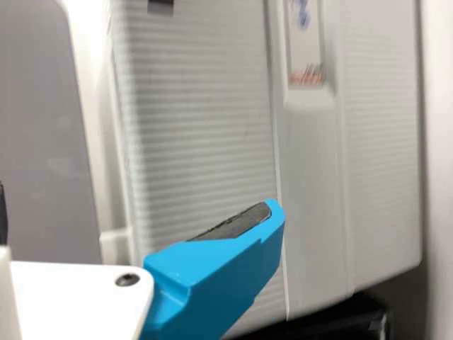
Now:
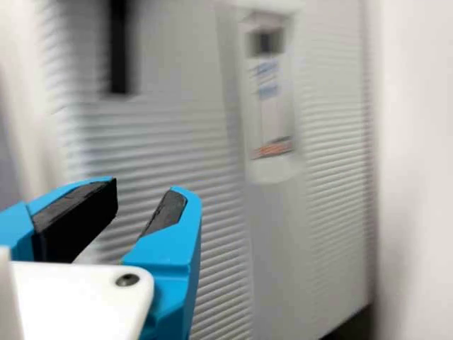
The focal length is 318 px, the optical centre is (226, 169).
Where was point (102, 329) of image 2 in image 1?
on the gripper
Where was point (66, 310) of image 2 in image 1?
on the gripper
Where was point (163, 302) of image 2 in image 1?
on the gripper
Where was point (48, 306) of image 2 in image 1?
on the gripper
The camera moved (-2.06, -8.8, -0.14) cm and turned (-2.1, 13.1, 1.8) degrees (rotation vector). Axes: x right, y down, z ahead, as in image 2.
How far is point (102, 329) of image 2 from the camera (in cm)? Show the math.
In image 1: it moves with the camera, so can't triangulate
Depth by eye ≈ 5.7 cm
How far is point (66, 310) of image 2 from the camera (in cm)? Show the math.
In image 1: it moves with the camera, so can't triangulate
Depth by eye ≈ 6.0 cm
